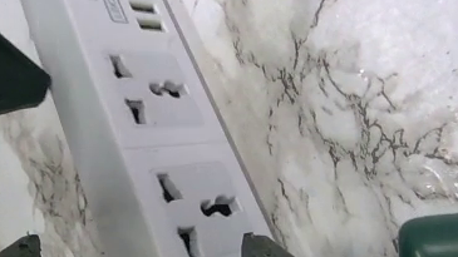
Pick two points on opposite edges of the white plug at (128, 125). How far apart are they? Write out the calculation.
Real span ≈ 5.7 cm
Edges: (70, 148), (208, 95)
Apparent span = √((208 − 70)² + (148 − 95)²) = 148 px
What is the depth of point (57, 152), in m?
0.250
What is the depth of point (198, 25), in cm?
21.7
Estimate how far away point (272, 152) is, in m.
0.193
